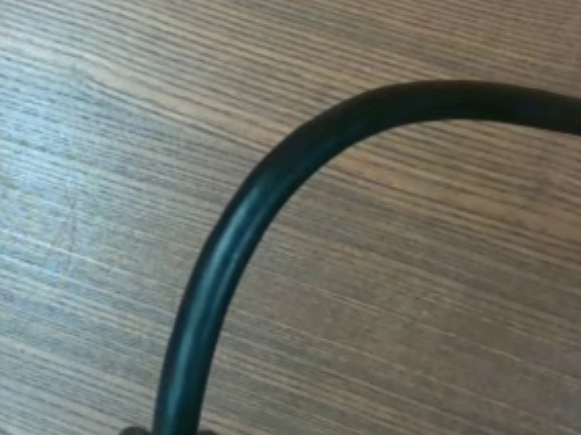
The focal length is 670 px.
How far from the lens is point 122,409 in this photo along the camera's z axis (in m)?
0.22

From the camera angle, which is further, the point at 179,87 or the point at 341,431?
the point at 179,87

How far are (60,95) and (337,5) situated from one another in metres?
0.10

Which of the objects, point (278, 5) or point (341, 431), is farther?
point (278, 5)

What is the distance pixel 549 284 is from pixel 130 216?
13.7 centimetres

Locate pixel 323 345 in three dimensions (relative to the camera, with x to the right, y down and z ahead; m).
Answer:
(0.010, 0.042, 0.220)

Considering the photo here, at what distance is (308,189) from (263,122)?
2.9 centimetres

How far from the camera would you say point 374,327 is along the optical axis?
0.727ft

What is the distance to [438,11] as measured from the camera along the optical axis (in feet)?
0.79

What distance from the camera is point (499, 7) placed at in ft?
0.79

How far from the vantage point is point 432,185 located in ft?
0.75

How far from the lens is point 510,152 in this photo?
23.2 cm

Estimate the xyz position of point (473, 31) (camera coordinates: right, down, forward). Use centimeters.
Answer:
(6.0, -6.3, 24.0)

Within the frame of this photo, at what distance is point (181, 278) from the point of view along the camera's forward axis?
0.733 ft

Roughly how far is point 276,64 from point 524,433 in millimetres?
143

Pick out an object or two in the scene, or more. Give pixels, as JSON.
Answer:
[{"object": "black cable", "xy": [214, 269]}]

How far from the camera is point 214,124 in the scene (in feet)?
0.77

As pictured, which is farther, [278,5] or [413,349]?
[278,5]
